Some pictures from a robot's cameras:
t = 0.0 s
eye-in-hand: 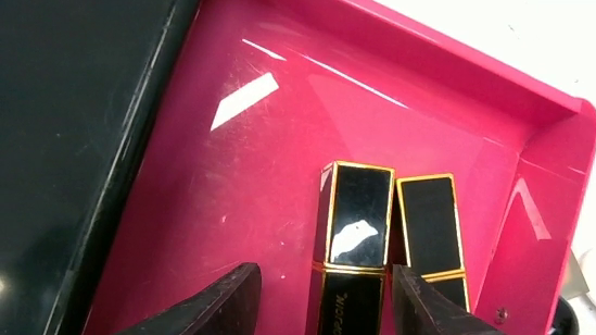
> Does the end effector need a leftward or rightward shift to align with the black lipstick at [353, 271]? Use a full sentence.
To line up with the black lipstick at [353, 271], the gripper must shift right.
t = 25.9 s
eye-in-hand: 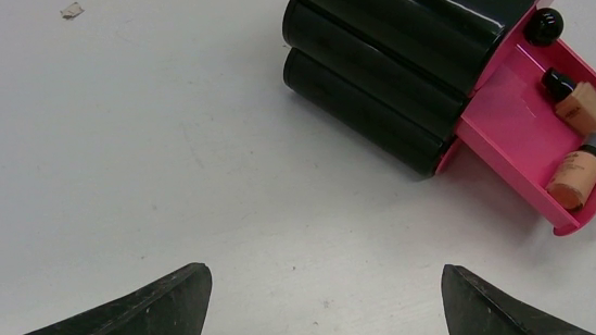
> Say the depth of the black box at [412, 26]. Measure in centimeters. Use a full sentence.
The picture puts the black box at [412, 26] at a depth of 32.3 centimetres.
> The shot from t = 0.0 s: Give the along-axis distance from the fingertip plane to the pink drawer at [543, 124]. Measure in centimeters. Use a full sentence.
The approach-axis offset between the TCP and the pink drawer at [543, 124] is 5.7 centimetres.
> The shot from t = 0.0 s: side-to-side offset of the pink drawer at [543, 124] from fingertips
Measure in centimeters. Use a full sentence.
The arm's lateral step to align the jaws with the pink drawer at [543, 124] is 8.6 centimetres right.
